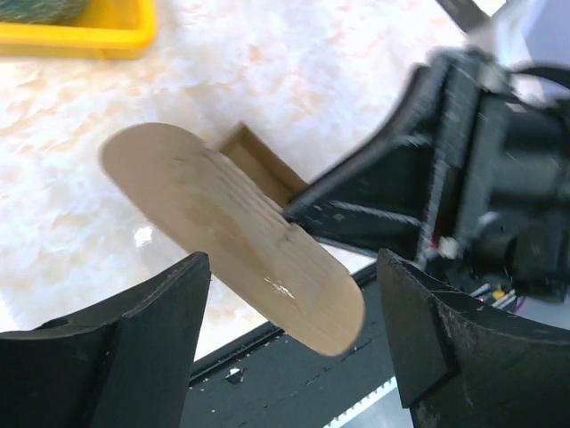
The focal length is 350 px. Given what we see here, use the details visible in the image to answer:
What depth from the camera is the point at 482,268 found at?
433 mm

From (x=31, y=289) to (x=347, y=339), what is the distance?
0.284 m

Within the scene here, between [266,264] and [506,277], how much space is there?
0.343 metres

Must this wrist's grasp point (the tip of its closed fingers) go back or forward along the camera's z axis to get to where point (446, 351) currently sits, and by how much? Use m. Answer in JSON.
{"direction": "back", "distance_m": 0.069}

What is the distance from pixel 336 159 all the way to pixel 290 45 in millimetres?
141

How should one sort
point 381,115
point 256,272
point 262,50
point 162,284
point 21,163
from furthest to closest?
point 381,115
point 262,50
point 21,163
point 256,272
point 162,284

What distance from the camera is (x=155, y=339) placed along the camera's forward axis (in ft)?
0.301

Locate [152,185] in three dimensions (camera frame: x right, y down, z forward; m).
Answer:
(-0.072, -0.015, 0.182)

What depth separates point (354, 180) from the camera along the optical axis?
0.179 metres

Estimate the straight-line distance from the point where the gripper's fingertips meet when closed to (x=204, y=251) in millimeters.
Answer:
63

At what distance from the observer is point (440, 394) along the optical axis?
0.084 metres

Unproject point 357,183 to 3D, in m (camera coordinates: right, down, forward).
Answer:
(0.035, -0.016, 0.179)

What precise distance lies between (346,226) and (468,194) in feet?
0.202

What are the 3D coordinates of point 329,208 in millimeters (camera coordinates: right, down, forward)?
(22, -3, 187)

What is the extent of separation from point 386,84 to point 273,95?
0.154 m

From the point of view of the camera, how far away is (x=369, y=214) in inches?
7.17

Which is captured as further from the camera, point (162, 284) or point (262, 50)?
point (262, 50)

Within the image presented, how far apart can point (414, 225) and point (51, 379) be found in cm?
15.8

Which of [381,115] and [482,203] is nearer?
[482,203]

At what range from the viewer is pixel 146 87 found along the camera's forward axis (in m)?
0.349

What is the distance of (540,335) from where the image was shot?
6.0 centimetres

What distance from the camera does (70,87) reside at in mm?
326

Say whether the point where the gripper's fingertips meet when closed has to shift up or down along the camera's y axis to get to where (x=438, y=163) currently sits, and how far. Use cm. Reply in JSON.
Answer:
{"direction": "up", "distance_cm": 4.2}

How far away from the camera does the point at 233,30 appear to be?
1.250 ft

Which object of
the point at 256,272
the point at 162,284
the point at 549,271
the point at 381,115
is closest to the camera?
the point at 162,284

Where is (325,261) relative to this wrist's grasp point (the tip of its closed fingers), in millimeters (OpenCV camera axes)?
(19, 7, 44)

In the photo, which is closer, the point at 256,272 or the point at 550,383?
the point at 550,383
